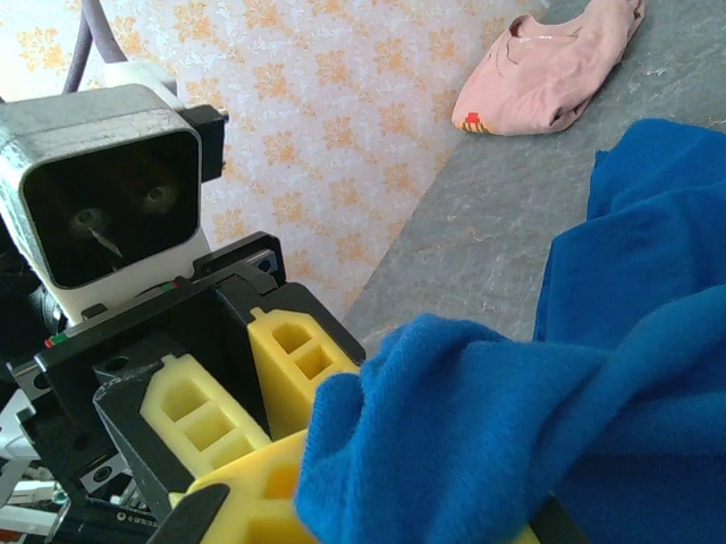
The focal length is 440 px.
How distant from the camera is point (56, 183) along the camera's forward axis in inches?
3.61

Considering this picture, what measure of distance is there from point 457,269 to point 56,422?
1.460 ft

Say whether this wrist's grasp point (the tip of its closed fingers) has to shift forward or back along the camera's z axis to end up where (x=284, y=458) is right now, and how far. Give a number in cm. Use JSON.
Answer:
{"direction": "back", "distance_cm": 2.2}

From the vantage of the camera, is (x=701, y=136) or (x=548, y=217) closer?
(x=701, y=136)

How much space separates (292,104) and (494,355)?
64.9cm

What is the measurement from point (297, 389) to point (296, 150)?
23.70 inches

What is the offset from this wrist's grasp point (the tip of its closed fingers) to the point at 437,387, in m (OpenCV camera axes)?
(0.012, -0.014, -0.013)

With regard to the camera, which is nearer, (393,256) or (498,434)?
(498,434)

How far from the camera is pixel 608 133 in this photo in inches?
17.17

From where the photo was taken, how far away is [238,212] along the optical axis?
2.221ft

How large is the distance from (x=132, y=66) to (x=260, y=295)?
82mm

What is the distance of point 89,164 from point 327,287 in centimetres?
66.4

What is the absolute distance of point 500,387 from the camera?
76 millimetres

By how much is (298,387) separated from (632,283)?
25.6 cm

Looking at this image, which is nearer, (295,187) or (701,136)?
(701,136)

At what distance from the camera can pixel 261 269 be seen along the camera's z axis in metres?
0.172

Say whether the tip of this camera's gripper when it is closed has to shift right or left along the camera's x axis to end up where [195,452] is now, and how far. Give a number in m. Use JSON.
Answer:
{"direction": "left", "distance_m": 0.042}

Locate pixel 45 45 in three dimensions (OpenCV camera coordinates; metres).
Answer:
(-0.388, -0.269, 0.531)

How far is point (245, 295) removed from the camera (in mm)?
146

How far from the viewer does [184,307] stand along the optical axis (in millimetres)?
140

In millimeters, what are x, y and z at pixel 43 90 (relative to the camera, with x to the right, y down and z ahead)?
(-396, -218, 537)

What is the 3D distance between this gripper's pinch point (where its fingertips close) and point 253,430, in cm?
3.6

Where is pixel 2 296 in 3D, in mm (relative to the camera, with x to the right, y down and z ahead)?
(-139, 11, 168)

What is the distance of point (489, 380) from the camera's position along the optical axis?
0.077 metres

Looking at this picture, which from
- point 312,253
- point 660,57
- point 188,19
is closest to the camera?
point 660,57

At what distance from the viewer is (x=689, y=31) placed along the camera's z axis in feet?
1.369

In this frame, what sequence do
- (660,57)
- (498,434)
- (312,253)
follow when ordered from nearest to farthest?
(498,434)
(660,57)
(312,253)
